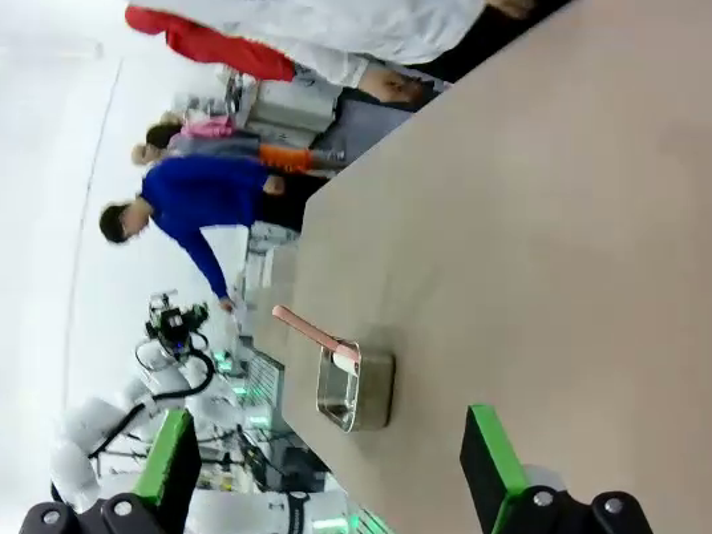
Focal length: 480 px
Q1. Where along the depth axis is the surface at <490, 100>, counting from the camera in inches?
A1. about 20.6in

Q2. Where along the depth axis is the surface at <68, 311>, counting from the camera in inches?
A2. about 162.5in

Q3. Where along the depth axis is the surface at <126, 287>, counting from the camera in inches?
A3. about 171.9in

Q4. Where along the depth axis is the surface at <396, 157>, counting from the camera in inches?
A4. about 30.0in

Q5. Where along the depth axis is the surface at <331, 496>, counting from the camera in inches?
A5. about 42.4in

Q6. Where along the depth axis is the surface at <508, 205>, counting from the camera in inches?
A6. about 18.4in

Q7. What's the distance from my viewpoint to the surface at <105, 270> in inches?
A7. about 168.7in

Q8. What distance is there between the surface at <396, 157> and the surface at <105, 270> in inches?
A8. about 170.4in

